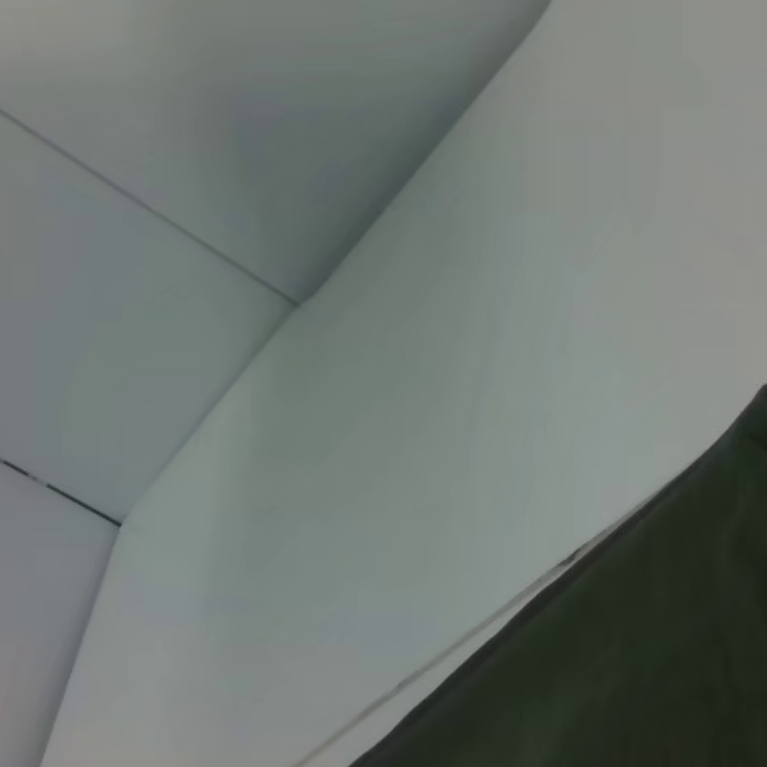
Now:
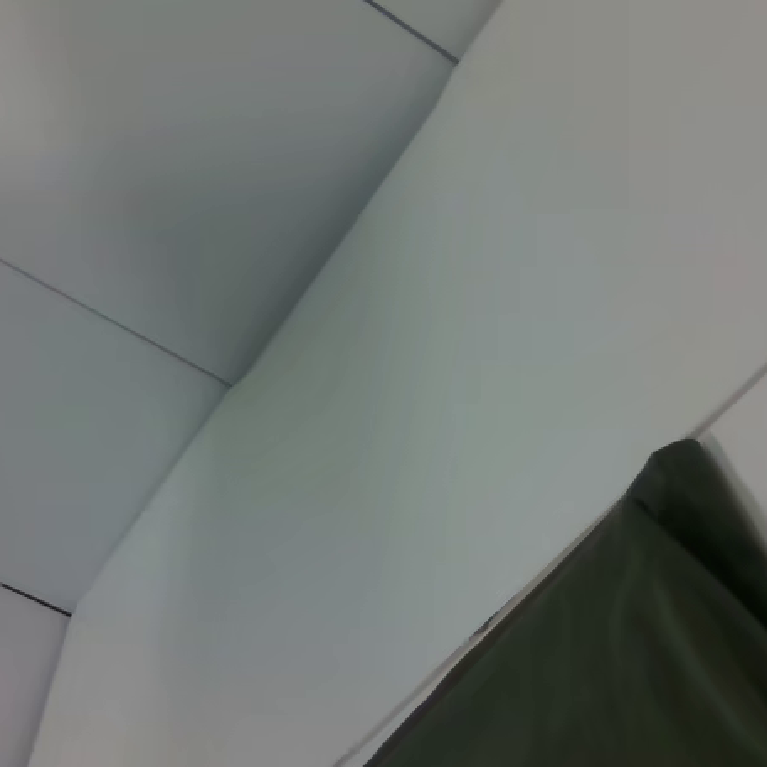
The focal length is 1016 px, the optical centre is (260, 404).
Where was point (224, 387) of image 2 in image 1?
[291, 306]
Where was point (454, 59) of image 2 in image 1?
out of view
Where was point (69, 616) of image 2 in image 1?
[119, 526]
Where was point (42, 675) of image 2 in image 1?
[92, 580]
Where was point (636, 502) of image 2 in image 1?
[747, 434]
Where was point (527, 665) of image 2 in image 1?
[617, 593]
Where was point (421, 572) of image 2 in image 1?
[499, 497]
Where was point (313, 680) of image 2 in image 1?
[377, 598]
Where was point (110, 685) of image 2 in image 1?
[161, 593]
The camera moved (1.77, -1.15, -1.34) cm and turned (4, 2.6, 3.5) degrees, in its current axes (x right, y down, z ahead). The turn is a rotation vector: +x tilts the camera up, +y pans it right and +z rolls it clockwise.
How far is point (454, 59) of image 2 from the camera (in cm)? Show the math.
Same point in image 1: out of view, so can't triangulate
Estimated depth: about 91.9 cm
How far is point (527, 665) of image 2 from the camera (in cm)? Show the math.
Same point in image 1: (617, 593)
Lens distortion: small
Without the rotation = (617, 593) rotated by (-4, -2.6, -3.5) degrees = (584, 643)
Parallax in x = 584 - 527 = 57 px
Pixels from centre = 584 - 260 = 324 px
Depth = (focal length * move right - pixels from centre * move ahead) / parallax = (1016 * 1.77 - 324 * (-1.34)) / 57 = (1798.32 - (-434.16)) / 57 = 2232.48 / 57 = 39.2 cm
